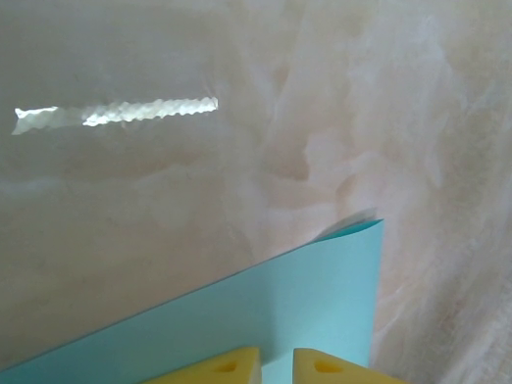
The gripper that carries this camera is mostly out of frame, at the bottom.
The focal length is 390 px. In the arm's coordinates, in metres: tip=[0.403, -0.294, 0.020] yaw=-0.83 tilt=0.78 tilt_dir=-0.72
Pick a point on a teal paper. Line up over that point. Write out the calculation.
Teal paper: at (310, 297)
Going straight down, the gripper lands at: (268, 360)
Error right in the image ~ 0.014 m
Error up in the image ~ 0.012 m
Image right, in the arm's axes = (cos(yaw), sin(yaw)) = (cos(-0.83), sin(-0.83)) = (0.675, -0.738)
Image up, in the arm's axes = (-sin(yaw), cos(yaw)) = (0.738, 0.675)
Move = error right * image right + error up * image up = 0.014 * (0.675, -0.738) + 0.012 * (0.738, 0.675) = (0.018, -0.002) m
New position = tip + move = (0.403, -0.294) + (0.018, -0.002) = (0.421, -0.296) m
Distance to move = sqrt(0.018**2 + (-0.002)**2) = 0.018 m
Lined up before moving (within 0.02 m)? 0.018 < 0.02, so yes
